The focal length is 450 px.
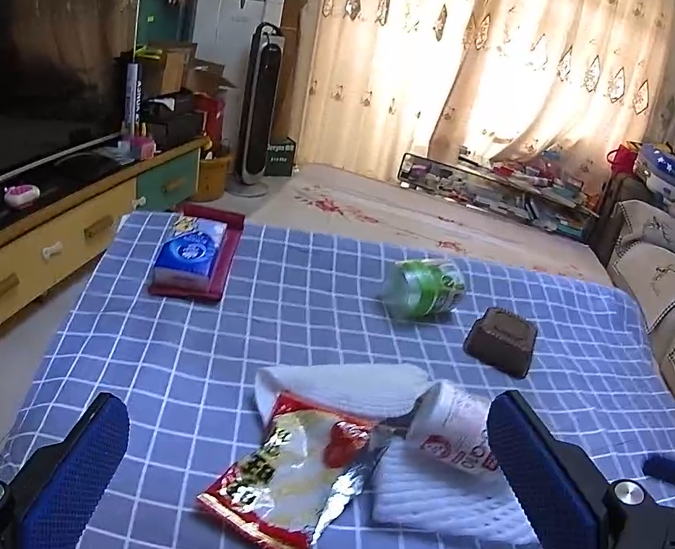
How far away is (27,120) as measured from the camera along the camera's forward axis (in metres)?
1.25

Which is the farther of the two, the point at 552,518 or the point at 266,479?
the point at 266,479

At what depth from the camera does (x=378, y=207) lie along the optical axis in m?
2.19

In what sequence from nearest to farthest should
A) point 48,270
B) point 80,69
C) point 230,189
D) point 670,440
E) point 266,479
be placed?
1. point 266,479
2. point 670,440
3. point 48,270
4. point 80,69
5. point 230,189

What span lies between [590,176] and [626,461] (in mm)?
2761

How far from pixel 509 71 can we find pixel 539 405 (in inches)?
104.98

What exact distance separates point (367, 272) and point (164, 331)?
223 millimetres

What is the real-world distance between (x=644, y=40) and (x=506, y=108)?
113.6cm

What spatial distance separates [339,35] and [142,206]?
171.1 centimetres

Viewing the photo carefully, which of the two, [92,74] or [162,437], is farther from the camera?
[92,74]

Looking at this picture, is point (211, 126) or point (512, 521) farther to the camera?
point (211, 126)

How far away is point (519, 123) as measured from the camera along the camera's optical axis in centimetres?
258.4

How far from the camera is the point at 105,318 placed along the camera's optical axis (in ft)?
1.12

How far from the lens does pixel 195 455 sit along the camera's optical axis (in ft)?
0.84

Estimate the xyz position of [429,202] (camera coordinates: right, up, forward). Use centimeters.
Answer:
(51.1, 39.3, 240.8)

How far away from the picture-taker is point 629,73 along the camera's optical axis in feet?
7.25

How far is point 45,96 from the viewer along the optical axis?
130.0cm

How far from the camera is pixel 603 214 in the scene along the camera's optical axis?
2.34 metres

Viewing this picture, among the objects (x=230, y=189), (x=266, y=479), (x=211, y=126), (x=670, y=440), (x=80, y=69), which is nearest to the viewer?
(x=266, y=479)

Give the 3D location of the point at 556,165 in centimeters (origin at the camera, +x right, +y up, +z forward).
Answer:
(143.4, 70.2, 259.0)

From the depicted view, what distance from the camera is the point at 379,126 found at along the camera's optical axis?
2.76 metres

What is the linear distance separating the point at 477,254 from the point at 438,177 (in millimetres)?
827

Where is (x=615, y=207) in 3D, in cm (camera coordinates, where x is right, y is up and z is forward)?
(160.4, 38.2, 218.5)
